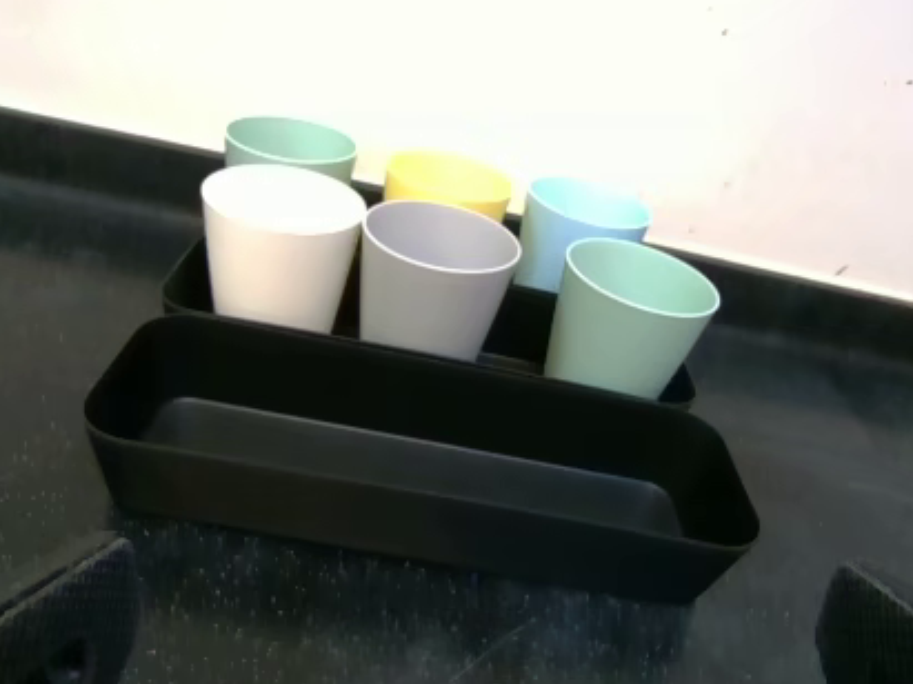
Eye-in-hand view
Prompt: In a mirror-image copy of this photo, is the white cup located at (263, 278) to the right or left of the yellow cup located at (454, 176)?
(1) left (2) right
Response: (2)

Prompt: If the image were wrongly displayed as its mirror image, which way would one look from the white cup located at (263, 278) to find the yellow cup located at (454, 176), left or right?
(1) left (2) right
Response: (1)

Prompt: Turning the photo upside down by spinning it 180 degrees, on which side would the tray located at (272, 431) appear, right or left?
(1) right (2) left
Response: (1)

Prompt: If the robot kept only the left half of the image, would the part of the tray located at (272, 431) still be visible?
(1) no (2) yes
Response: (2)

